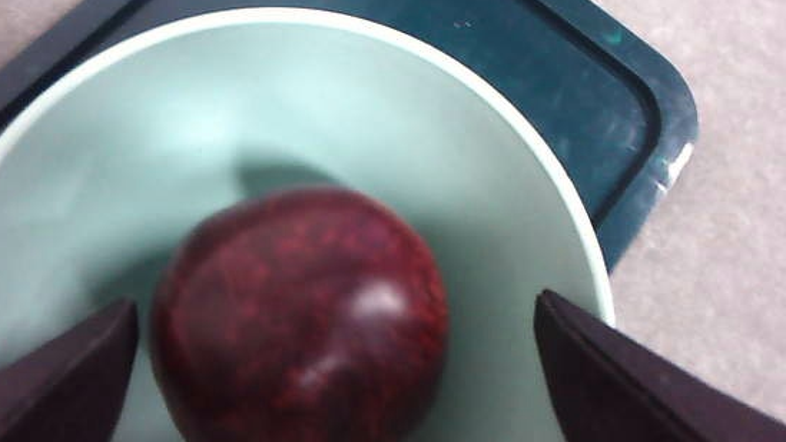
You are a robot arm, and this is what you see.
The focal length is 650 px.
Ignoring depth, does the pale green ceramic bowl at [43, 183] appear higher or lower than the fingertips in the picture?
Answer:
higher
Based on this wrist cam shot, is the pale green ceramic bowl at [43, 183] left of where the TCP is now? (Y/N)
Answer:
Y
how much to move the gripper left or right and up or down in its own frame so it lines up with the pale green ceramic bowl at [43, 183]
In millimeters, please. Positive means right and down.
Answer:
-58, -22
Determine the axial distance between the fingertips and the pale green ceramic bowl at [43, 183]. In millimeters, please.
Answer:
12
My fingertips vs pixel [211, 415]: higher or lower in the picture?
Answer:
higher
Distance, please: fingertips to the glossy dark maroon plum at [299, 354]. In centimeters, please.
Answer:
1.7
